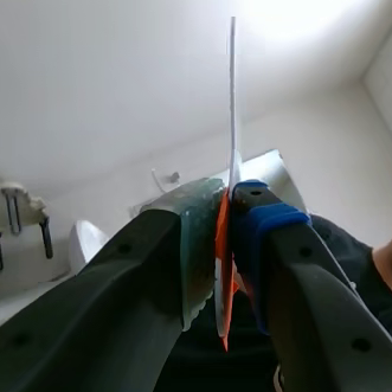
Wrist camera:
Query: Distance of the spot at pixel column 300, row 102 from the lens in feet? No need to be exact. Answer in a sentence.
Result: Seen from the camera, the spot at pixel column 300, row 102 lies at a depth of 9 ft.
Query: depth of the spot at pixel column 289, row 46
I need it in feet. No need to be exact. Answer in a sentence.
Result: The z-distance from the camera to the spot at pixel column 289, row 46 is 6 ft.
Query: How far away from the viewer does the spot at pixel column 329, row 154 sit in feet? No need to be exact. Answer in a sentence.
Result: The scene depth at the spot at pixel column 329, row 154 is 8 ft.
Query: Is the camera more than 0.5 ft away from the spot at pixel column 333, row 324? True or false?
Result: false
